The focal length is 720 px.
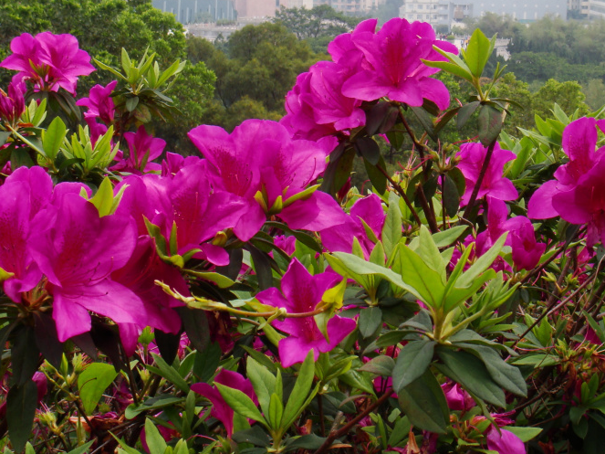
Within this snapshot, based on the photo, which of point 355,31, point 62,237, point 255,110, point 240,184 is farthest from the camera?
point 255,110

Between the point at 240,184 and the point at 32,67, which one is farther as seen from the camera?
the point at 32,67

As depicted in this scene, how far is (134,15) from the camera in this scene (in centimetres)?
1059

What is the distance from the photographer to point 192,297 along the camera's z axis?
0.51 m

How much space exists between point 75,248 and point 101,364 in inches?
9.6

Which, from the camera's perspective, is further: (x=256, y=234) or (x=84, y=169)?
(x=84, y=169)

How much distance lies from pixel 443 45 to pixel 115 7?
34.4 feet

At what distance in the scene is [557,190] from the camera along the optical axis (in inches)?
27.3

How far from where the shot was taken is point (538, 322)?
0.80 m

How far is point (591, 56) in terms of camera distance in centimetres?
3209

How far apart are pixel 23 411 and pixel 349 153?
392mm

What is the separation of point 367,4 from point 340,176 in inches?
2573

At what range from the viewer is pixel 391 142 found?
87cm

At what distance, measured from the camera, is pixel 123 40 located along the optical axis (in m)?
10.4

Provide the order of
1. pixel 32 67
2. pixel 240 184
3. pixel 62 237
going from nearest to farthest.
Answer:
pixel 62 237 < pixel 240 184 < pixel 32 67

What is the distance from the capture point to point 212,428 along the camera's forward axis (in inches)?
26.9

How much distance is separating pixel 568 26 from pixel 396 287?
38.5 meters

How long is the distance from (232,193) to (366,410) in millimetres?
195

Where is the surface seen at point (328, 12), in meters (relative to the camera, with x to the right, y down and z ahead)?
(1.25, -10.13, 33.24)

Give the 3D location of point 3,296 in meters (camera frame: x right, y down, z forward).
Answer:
(-0.20, 0.04, 0.48)

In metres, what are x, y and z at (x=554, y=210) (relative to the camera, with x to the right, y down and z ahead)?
(0.24, -0.02, 0.68)

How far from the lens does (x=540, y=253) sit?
81 cm

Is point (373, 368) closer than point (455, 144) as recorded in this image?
Yes
